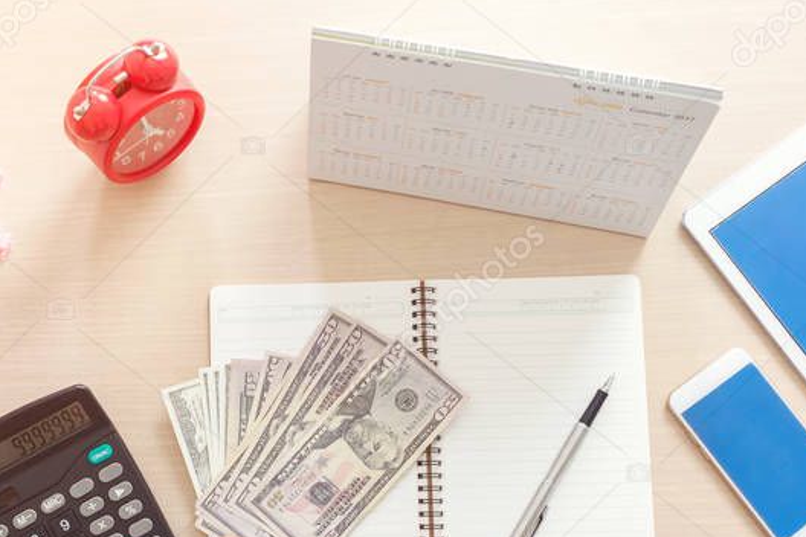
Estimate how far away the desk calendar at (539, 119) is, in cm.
91.3
